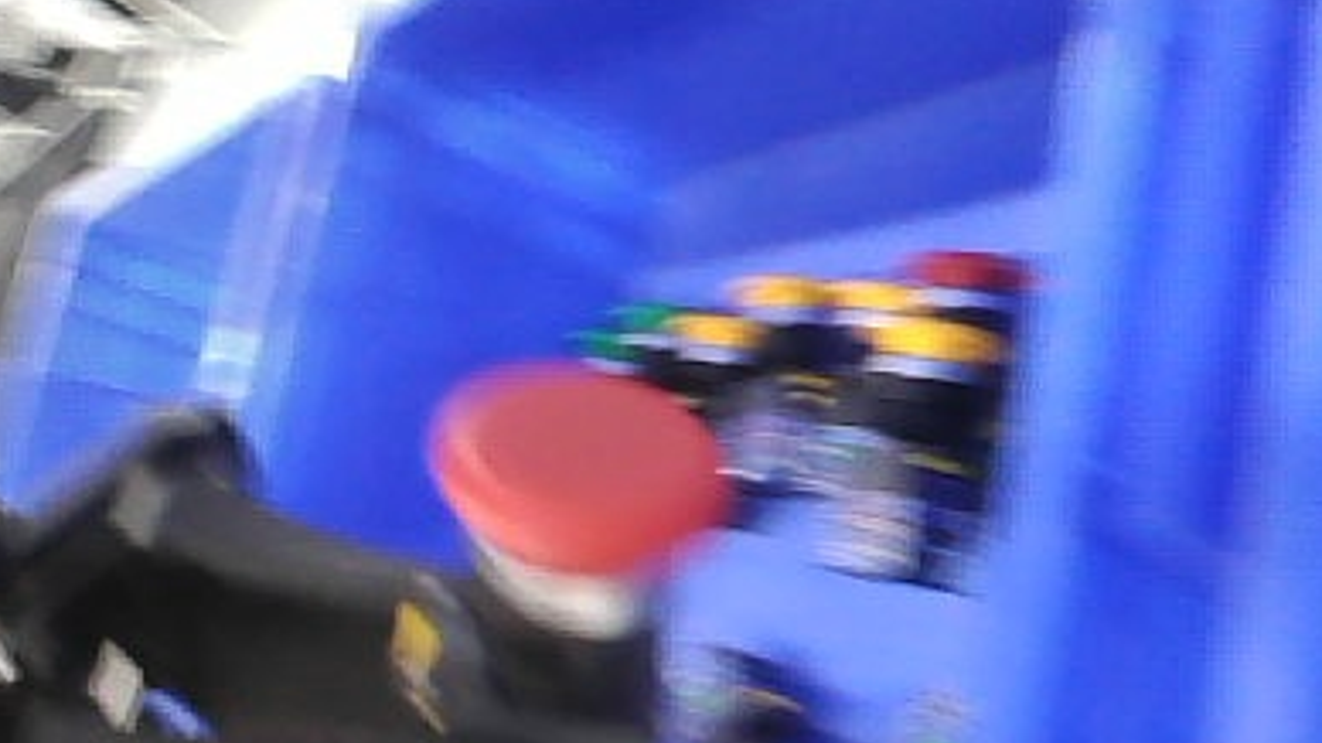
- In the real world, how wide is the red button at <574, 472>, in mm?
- 36 mm
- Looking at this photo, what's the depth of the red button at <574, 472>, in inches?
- 8.2 in
